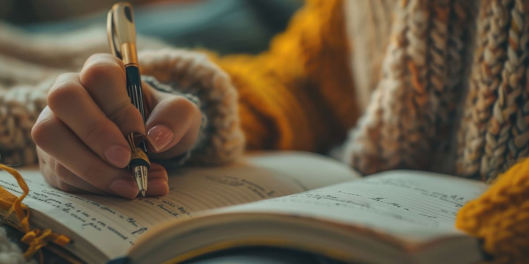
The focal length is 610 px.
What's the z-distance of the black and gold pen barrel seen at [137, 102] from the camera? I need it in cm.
36.7
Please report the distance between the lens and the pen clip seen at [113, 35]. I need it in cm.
38.5
